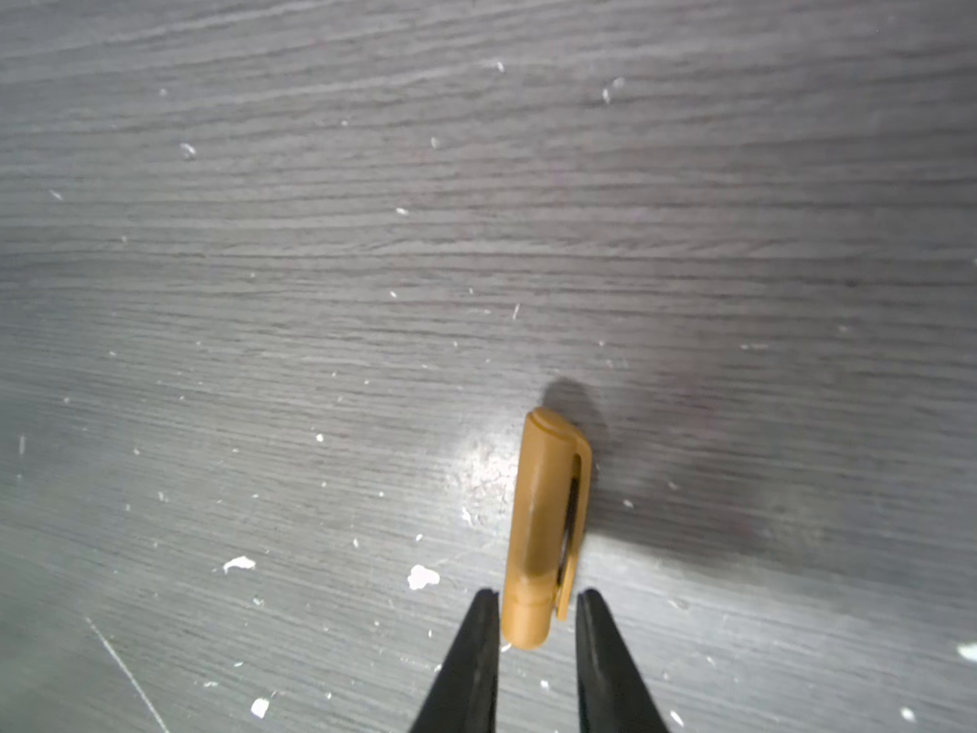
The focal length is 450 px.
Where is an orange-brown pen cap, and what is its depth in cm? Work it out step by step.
Position in the image: (553, 474)
Opposite edges: (532, 648), (561, 416)
Apparent span = sqrt((561 - 532)^2 + (648 - 416)^2) = 234 px
True span ≈ 5.6 cm
Depth = focal length * true span / apparent span = 450 * 5.6 / 234 = 10.8 cm
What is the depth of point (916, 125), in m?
0.078
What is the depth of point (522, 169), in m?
0.099
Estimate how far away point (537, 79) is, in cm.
9.4
